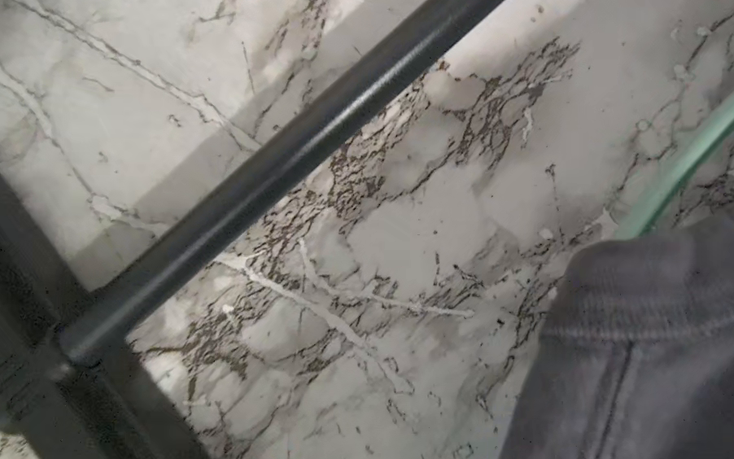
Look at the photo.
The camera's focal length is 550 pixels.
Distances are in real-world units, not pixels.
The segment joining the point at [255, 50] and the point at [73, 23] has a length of 3.0 inches.
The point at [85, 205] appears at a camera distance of 9.3 inches.
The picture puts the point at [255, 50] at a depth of 9.0 inches.
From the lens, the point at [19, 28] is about 9.3 inches away.
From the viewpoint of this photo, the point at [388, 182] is 8.9 inches away.
